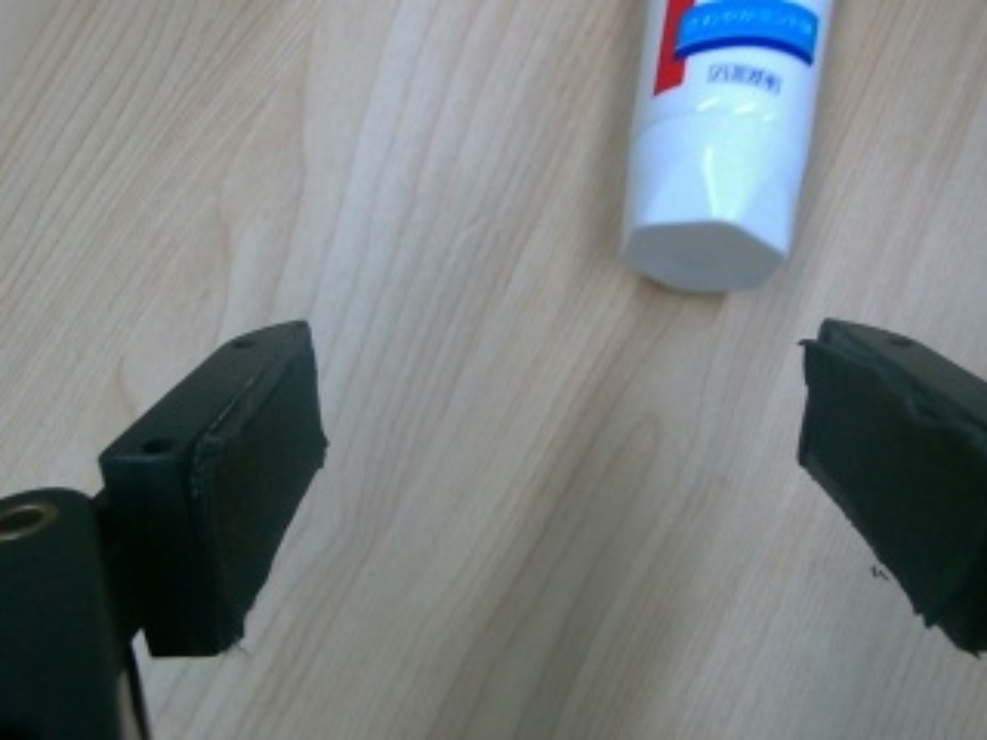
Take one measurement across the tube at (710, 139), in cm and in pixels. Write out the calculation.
True size: about 3.7 cm
Edge pixels: (634, 128), (805, 153)
Apparent size = sqrt((805 - 634)^2 + (153 - 128)^2) = 173 px
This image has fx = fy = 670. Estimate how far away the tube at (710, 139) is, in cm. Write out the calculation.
Depth = focal length * true size / apparent size = 670 * 3.7 / 173 = 14.3 cm
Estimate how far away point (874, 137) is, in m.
0.175
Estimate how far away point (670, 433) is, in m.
0.164
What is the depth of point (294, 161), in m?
0.184
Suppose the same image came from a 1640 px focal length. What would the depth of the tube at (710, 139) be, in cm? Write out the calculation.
Depth = focal length * true size / apparent size = 1640 * 3.7 / 173 = 35.1 cm
